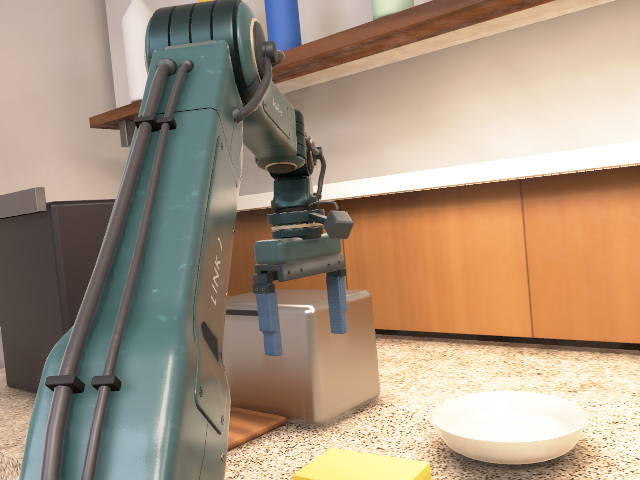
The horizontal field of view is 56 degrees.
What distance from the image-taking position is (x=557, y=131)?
1449mm

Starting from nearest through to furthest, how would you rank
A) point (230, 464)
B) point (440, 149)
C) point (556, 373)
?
1. point (230, 464)
2. point (556, 373)
3. point (440, 149)

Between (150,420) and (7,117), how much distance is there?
1.797 meters

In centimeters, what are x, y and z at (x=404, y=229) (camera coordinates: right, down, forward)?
(21.2, -2.6, 151.2)

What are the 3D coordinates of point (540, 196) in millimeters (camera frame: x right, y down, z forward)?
(471, -93, 1289)

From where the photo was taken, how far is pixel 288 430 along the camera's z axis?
0.970 meters

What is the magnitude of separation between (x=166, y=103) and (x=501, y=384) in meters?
0.933

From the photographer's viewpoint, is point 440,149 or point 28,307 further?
point 440,149

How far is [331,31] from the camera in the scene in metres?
1.392

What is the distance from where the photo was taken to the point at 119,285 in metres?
0.275

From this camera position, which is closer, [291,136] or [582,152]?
[291,136]

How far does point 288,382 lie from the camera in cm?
99.0

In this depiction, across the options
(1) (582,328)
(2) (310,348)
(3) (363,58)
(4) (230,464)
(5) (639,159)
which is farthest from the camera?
(3) (363,58)

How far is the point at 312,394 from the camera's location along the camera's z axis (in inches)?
37.77

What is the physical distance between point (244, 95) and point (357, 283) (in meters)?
1.247

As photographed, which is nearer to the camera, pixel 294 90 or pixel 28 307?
pixel 28 307

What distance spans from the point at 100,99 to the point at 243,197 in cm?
66.0

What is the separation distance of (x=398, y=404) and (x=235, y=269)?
98.3 cm

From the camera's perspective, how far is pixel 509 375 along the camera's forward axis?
116.1cm

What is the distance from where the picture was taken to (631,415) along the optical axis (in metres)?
0.897

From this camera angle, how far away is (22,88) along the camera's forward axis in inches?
70.55

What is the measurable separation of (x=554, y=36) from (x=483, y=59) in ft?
0.593

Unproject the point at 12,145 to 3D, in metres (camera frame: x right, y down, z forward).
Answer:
(-0.897, -0.276, 1.762)
